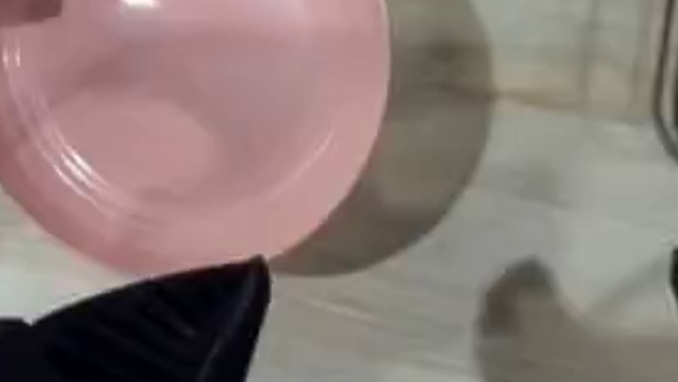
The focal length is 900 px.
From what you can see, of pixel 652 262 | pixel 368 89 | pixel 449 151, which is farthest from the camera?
pixel 449 151

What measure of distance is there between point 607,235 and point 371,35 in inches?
6.28

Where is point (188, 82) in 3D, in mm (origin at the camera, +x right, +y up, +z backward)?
(-60, 44, -376)

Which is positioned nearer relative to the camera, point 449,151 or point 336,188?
point 336,188

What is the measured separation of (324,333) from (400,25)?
16.2cm

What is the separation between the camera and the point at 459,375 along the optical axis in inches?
17.08

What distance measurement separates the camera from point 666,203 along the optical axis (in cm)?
41.1

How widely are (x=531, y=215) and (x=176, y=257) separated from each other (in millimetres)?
168

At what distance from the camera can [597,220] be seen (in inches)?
16.54

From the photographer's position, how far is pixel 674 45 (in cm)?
41.9

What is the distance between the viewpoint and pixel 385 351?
44.7 centimetres

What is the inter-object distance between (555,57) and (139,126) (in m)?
0.20

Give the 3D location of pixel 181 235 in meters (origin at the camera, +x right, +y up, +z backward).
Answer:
(-0.063, -0.018, -0.379)

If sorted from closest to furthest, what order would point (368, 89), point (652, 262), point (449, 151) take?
point (368, 89) < point (652, 262) < point (449, 151)

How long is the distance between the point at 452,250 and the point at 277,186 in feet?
0.37

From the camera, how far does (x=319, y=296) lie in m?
0.46

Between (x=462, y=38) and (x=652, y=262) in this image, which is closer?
(x=652, y=262)

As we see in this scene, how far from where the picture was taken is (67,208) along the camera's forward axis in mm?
385

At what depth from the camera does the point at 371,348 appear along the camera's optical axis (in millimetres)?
450

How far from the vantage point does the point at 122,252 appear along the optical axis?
1.241ft

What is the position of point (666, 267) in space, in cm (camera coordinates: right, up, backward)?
(15.3, -3.6, -40.7)

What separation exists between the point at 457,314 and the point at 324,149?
5.03 inches

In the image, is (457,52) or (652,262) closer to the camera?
(652,262)
